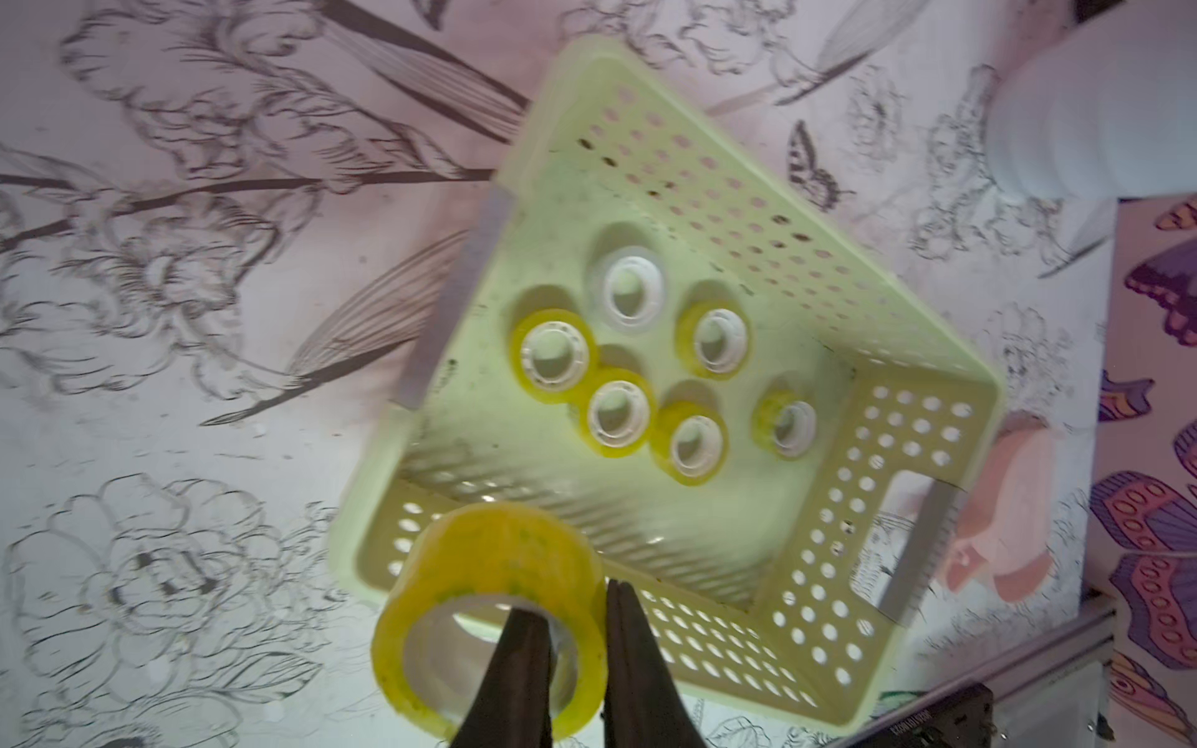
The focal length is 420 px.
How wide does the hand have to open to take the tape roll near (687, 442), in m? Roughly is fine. About 0.05 m across.
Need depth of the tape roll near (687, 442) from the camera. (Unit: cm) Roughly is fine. The depth is 27 cm.
